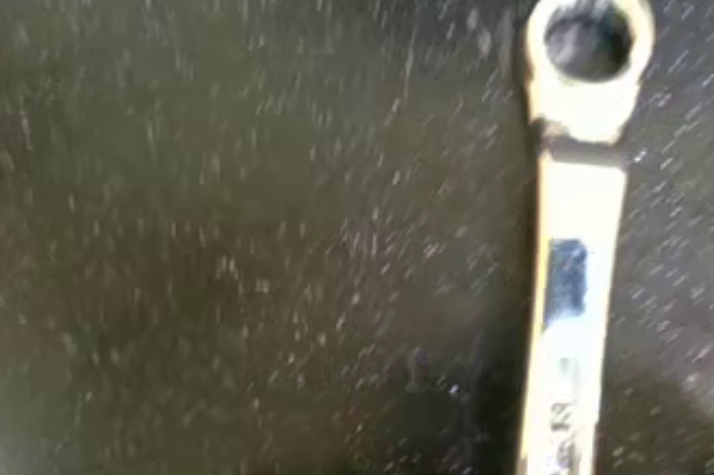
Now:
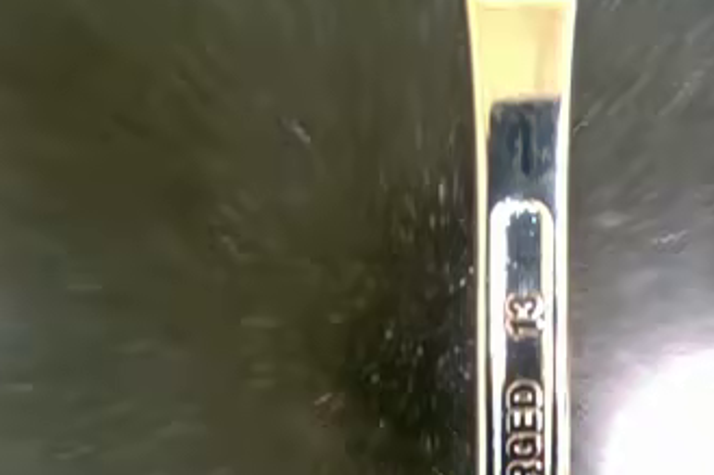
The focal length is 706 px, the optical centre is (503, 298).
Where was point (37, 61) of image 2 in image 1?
[149, 321]
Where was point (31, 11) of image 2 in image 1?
[146, 267]
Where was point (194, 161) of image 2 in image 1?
[321, 430]
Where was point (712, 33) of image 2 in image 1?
out of view
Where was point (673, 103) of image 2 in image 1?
out of view
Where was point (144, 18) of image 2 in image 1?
[270, 271]
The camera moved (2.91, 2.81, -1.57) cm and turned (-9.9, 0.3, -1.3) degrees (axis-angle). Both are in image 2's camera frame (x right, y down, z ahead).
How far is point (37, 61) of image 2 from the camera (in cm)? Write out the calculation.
Match in image 1: (149, 321)
Lens distortion: small
With the camera's turn undone = (149, 321) rotated by (9.9, -0.3, 1.3) degrees = (142, 190)
Parallax in y = 190 - 61 = 129 px
Pixels from centre = 190 - 298 = -108 px
Depth = (focal length * move down - pixels from centre * move ahead) / parallax = (706 * 2.81 - (-108) * (-1.57)) / 129 = (1983.86 - 169.56) / 129 = 1814.3 / 129 = 14.1 cm
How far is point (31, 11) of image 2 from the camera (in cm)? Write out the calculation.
Match in image 1: (146, 267)
Lens distortion: small
With the camera's turn undone = (146, 267) rotated by (9.9, -0.3, 1.3) degrees = (135, 134)
Parallax in y = 134 - 11 = 123 px
Pixels from centre = 134 - 298 = -164 px
Depth = (focal length * move down - pixels from centre * move ahead) / parallax = (706 * 2.81 - (-164) * (-1.57)) / 123 = (1983.86 - 257.48) / 123 = 1726.38 / 123 = 14.0 cm
